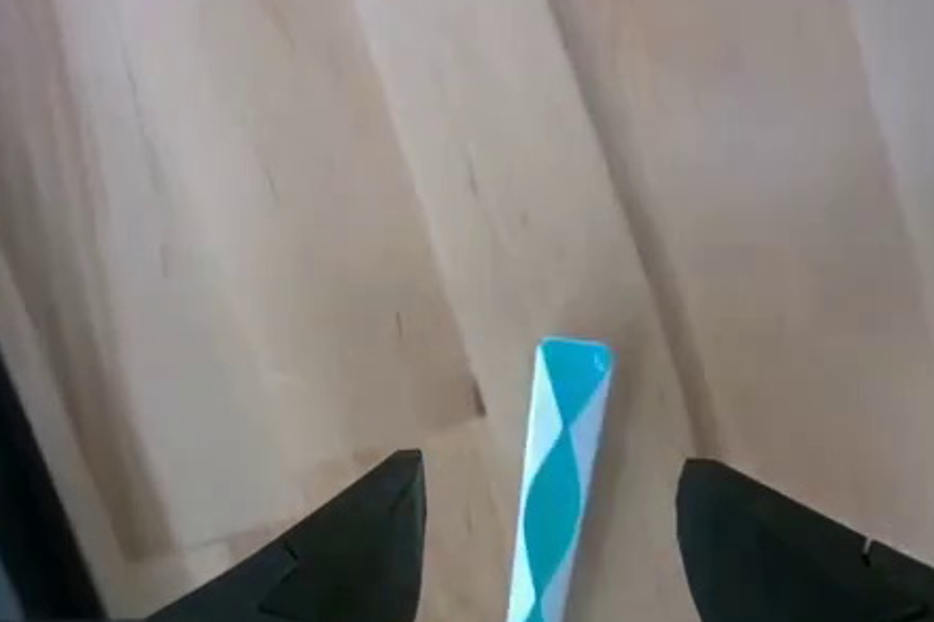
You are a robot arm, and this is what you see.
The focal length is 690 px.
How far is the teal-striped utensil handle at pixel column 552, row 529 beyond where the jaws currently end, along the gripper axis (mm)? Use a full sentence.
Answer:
The forward offset of the teal-striped utensil handle at pixel column 552, row 529 from the gripper's fingertips along the gripper's pointing direction is 15 mm.
